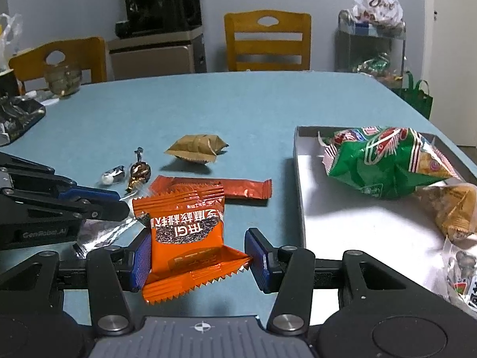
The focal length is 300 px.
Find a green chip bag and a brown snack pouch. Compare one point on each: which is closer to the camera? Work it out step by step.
Green chip bag: pixel (384, 163), depth ≈ 23.4 cm
Brown snack pouch: pixel (194, 148), depth ≈ 35.6 cm
Comparison: 23.4 < 35.6
Closer to the camera: green chip bag
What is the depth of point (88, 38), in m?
0.824
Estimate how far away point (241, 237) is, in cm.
25.6
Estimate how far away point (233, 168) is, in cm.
35.9
